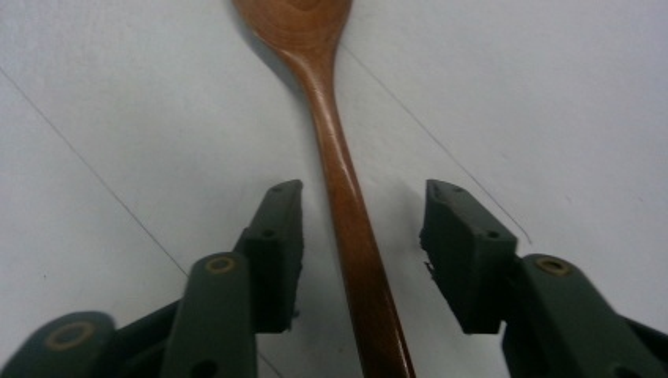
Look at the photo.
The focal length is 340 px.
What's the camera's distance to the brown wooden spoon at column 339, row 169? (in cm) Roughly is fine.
10 cm
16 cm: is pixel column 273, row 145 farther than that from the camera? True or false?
false
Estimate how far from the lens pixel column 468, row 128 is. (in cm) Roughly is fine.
12 cm
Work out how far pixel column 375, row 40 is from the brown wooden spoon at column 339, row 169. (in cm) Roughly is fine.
5 cm
